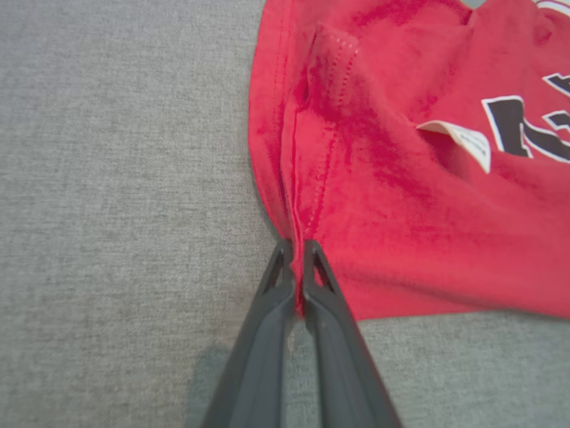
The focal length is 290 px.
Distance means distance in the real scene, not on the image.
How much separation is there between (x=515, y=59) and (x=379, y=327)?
0.627 feet

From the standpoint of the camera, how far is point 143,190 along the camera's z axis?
11.9cm

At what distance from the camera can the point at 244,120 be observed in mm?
139

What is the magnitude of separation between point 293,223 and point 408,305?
59 millimetres

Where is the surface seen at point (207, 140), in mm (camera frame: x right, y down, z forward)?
(-34, -32, 132)

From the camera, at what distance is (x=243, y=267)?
112 millimetres

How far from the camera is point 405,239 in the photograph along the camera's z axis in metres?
0.12

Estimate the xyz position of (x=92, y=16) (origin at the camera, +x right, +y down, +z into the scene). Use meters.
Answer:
(-0.101, -0.104, 0.158)

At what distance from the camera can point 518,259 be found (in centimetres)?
12.1

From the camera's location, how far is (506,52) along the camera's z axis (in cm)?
17.5

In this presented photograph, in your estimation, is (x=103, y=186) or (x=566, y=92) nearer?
(x=103, y=186)

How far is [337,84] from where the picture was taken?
0.13 metres

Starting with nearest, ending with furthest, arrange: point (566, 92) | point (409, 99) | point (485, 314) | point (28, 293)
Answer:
point (28, 293), point (485, 314), point (409, 99), point (566, 92)

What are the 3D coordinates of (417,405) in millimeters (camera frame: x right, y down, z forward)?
(51, 74, 104)

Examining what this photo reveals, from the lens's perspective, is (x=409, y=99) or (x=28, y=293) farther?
(x=409, y=99)

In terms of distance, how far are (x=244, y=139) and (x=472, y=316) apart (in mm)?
129

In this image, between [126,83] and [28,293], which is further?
[126,83]

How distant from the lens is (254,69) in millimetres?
151

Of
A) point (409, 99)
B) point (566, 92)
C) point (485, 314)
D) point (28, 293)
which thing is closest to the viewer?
point (28, 293)

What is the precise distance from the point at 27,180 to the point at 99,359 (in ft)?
0.24

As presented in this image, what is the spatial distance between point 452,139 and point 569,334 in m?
0.11

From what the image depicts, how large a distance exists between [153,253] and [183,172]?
0.117 feet

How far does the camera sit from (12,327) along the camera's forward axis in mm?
95
